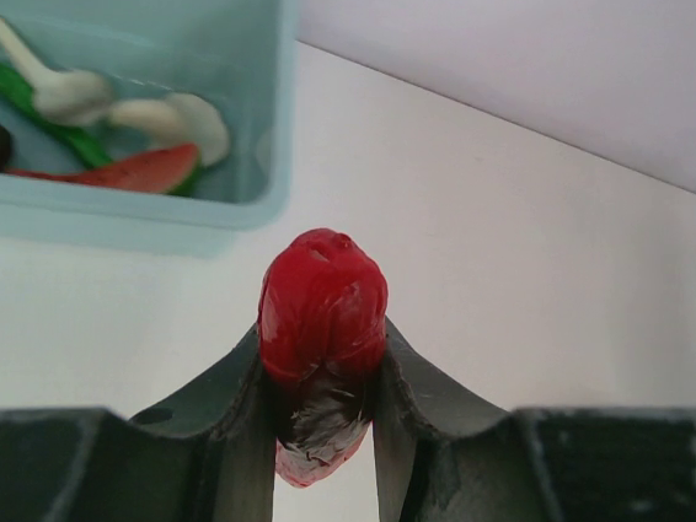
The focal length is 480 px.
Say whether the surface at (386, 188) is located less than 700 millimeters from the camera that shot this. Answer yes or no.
Yes.
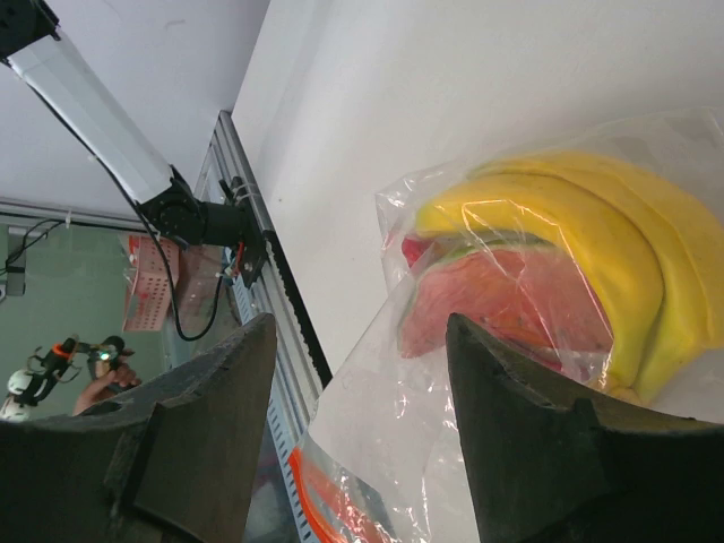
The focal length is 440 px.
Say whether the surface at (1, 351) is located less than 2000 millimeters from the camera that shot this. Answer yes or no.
Yes.
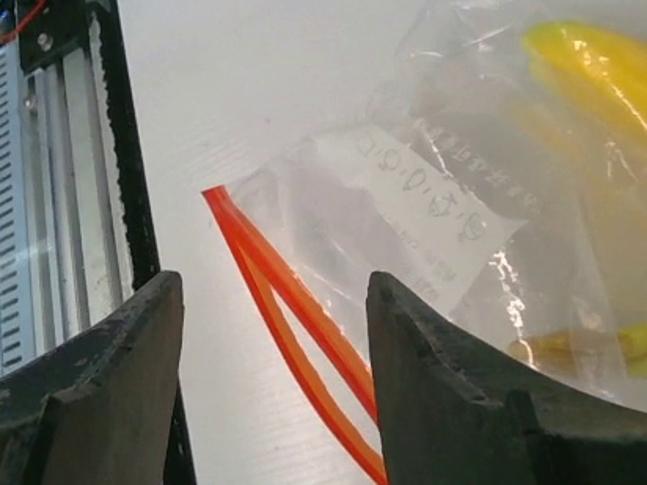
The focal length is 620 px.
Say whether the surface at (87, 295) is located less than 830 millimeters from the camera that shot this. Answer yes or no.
Yes.
